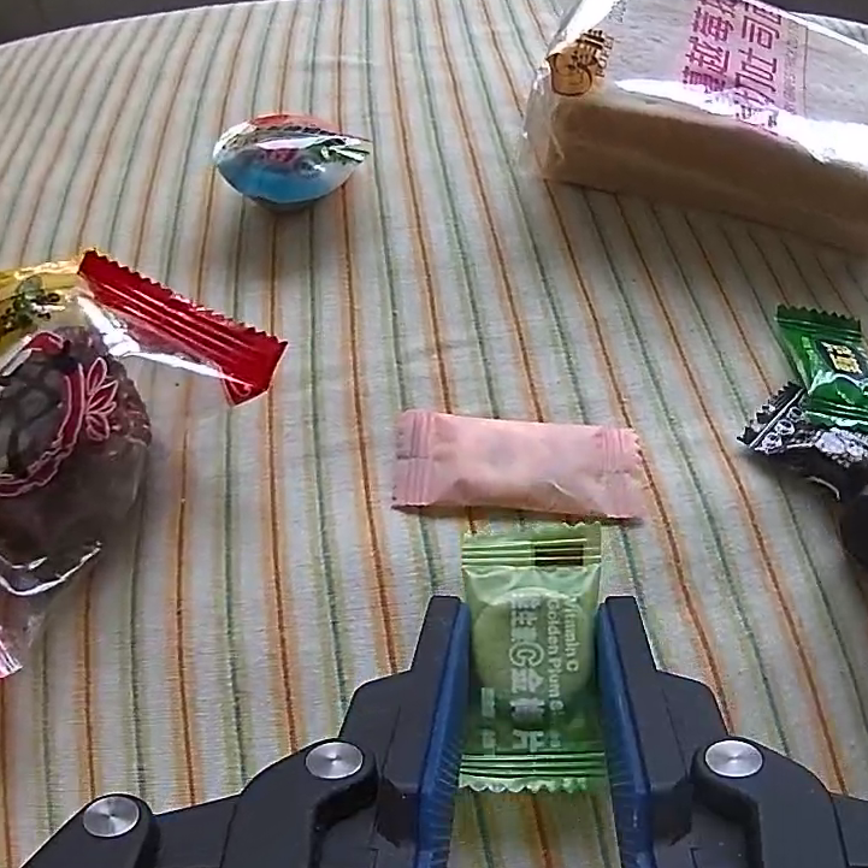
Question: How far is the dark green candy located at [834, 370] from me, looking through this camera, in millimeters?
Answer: 168 mm.

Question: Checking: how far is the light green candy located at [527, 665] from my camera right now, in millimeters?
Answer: 107 mm.

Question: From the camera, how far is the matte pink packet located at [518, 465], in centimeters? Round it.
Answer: 14 cm.

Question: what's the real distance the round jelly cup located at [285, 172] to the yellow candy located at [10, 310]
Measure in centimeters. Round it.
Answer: 8 cm.

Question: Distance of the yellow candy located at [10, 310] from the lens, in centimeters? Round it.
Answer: 14 cm.

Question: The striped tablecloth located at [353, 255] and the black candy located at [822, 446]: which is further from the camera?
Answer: The striped tablecloth.

